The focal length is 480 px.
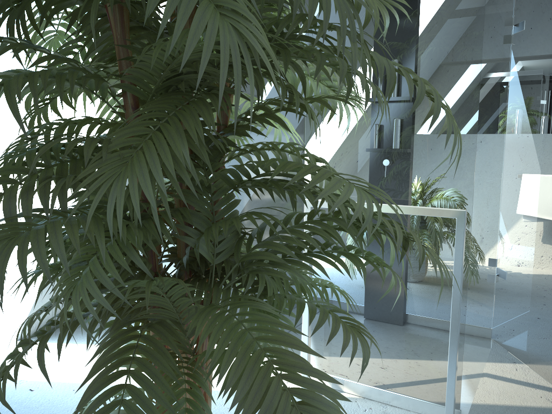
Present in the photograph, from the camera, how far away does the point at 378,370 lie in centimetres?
203

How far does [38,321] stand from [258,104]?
2320mm

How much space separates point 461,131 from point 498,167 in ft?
3.34

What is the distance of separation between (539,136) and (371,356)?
133cm

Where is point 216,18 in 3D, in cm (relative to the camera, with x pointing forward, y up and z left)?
(52, 20, 6)

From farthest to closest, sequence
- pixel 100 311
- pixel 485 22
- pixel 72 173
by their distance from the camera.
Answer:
pixel 485 22, pixel 100 311, pixel 72 173

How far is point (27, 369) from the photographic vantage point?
2.30 metres

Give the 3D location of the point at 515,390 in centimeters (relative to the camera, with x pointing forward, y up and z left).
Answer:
(216, -83, -108)

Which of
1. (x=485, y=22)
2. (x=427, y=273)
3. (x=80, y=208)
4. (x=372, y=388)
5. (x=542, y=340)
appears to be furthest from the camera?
(x=485, y=22)

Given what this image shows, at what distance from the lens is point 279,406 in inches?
22.8

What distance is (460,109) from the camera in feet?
5.78

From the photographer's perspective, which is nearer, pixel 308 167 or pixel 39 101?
pixel 308 167

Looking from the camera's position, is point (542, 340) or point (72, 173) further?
point (542, 340)

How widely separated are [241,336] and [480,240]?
237 cm

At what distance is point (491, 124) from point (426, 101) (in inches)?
39.9

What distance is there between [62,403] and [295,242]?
1.68 metres

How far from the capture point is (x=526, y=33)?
241cm

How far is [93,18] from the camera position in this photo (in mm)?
697

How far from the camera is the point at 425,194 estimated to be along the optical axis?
1.86m

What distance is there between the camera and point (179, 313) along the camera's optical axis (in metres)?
0.90

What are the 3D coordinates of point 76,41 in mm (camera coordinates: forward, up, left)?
(1002, 346, 419)

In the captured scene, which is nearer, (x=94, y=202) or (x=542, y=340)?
(x=94, y=202)

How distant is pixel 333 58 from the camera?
2.63 ft
